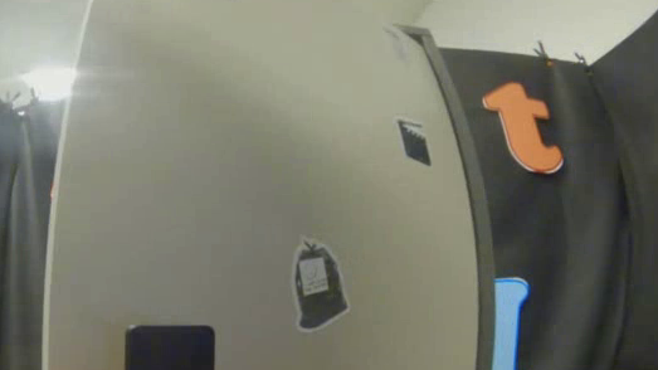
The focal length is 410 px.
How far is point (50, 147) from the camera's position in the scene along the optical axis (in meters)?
0.905

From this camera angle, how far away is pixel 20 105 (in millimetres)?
953

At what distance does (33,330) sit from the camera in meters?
0.716

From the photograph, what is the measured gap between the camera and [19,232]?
2.635 feet

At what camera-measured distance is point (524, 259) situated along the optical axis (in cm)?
86.0

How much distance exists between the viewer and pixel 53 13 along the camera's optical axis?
1.580 metres

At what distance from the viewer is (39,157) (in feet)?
2.915

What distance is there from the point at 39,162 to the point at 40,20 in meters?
1.328

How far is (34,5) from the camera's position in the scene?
4.841ft

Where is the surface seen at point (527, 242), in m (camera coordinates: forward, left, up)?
(0.871, -0.470, -0.114)

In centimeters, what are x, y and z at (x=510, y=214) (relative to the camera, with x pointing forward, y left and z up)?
(89.4, -42.7, -5.1)

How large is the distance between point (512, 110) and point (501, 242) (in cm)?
37.6

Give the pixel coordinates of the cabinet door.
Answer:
(247, 215)

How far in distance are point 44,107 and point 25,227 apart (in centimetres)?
42.5
